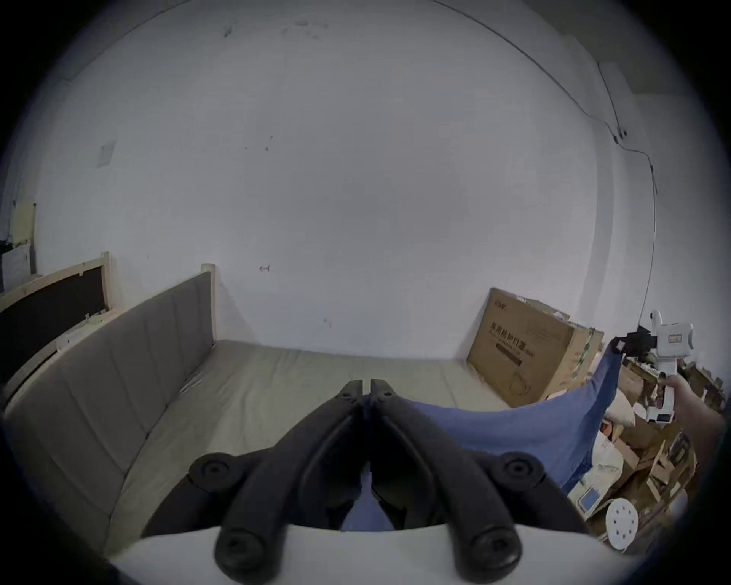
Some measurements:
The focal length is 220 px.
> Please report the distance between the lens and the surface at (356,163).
~85.8 centimetres
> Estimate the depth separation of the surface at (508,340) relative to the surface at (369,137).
~17.3 centimetres
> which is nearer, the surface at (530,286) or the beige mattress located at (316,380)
the beige mattress located at (316,380)
